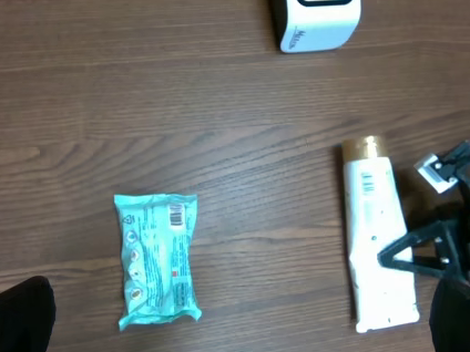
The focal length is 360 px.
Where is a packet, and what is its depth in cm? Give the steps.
Pixel: (157, 215)
Opposite edges: (155, 195), (160, 322)
Apparent span = √((160 - 155)² + (322 - 195)²) = 127 px
Real span ≈ 12.6 cm
Depth = focal length · real span / apparent span = 360 · 12.6 / 127 = 35.7 cm
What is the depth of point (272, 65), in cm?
44.2
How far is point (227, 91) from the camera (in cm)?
42.5
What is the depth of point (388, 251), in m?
0.374
